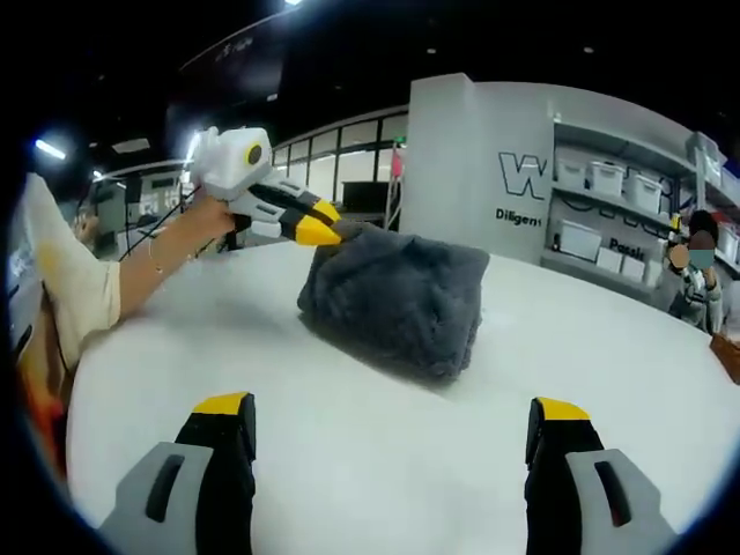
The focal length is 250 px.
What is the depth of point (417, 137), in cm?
250.7
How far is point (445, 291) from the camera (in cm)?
21.5
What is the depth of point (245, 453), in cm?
6.5
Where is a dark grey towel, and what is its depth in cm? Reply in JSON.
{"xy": [397, 294], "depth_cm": 22.9}
